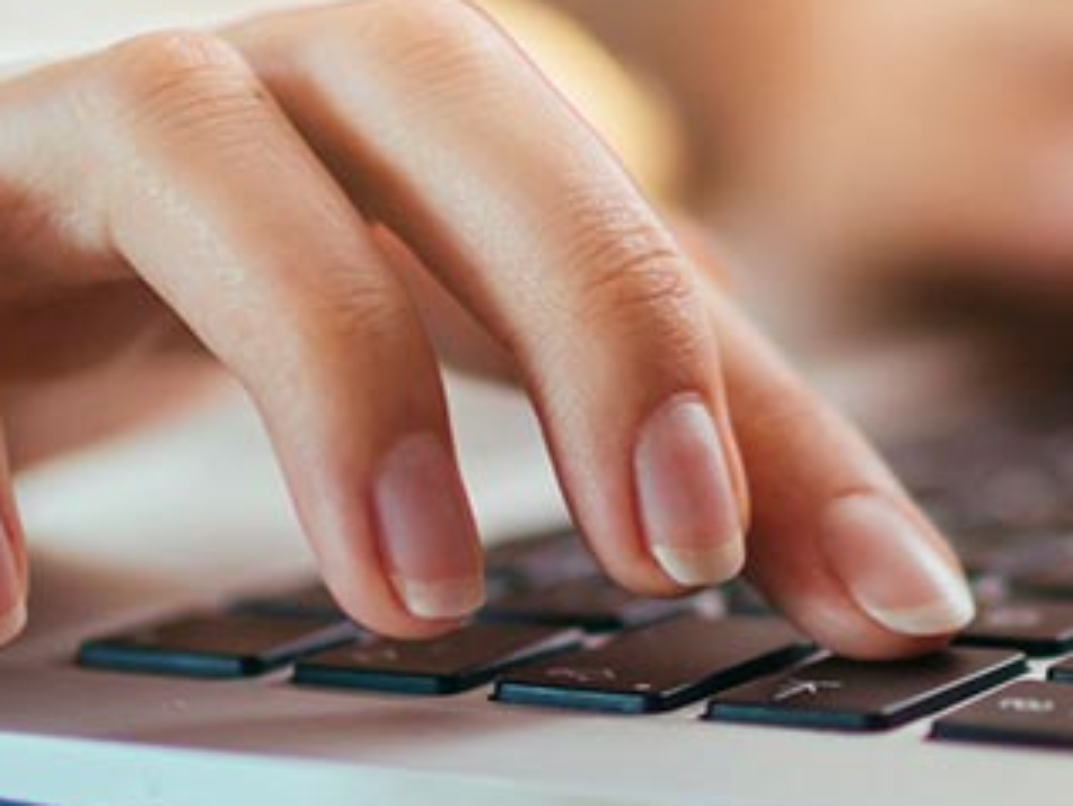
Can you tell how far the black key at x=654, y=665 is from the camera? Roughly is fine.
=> about 29 centimeters
